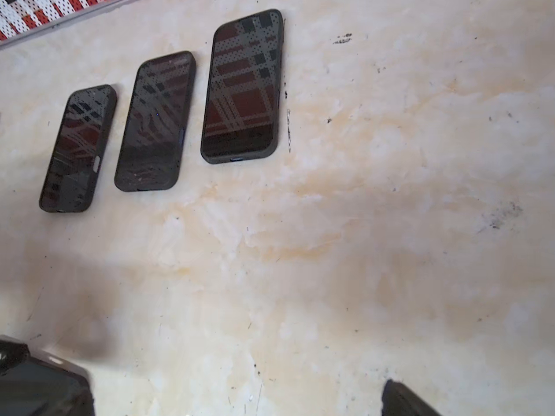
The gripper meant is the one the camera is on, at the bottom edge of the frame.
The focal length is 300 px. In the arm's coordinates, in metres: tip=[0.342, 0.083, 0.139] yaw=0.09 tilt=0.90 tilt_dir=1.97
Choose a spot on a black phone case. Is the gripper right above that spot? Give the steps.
Black phone case: pixel (263, 153)
Spot straight below the gripper: (297, 386)
Offset right in the image ≈ -0.014 m
Offset up in the image ≈ 0.174 m
Image right, in the arm's axes = (cos(yaw), sin(yaw)) = (cos(0.09), sin(0.09)) = (0.996, 0.090)
Image up, in the arm's axes = (-sin(yaw), cos(yaw)) = (-0.090, 0.996)
Move = offset right × image right + offset up × image up = -0.014 × (0.996, 0.090) + 0.174 × (-0.090, 0.996) = (-0.030, 0.172) m
Target = tip + move = (0.342, 0.083) + (-0.030, 0.172) = (0.312, 0.255) m
Length of the move = √((-0.030)² + 0.172²) = 0.175 m
Lined up (within 0.02 m)? 0.175 ≥ 0.02, so no
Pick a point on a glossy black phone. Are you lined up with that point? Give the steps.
Glossy black phone: pixel (89, 109)
Spot straight below the gripper: (297, 386)
Offset right in the image ≈ -0.225 m
Offset up in the image ≈ 0.282 m
Image right, in the arm's axes = (cos(yaw), sin(yaw)) = (cos(0.09), sin(0.09)) = (0.996, 0.090)
Image up, in the arm's axes = (-sin(yaw), cos(yaw)) = (-0.090, 0.996)
Move = offset right × image right + offset up × image up = -0.225 × (0.996, 0.090) + 0.282 × (-0.090, 0.996) = (-0.249, 0.261) m
Target = tip + move = (0.342, 0.083) + (-0.249, 0.261) = (0.093, 0.344) m
Length of the move = √((-0.249)² + 0.261²) = 0.361 m
Lined up (within 0.02 m)? 0.361 ≥ 0.02, so no
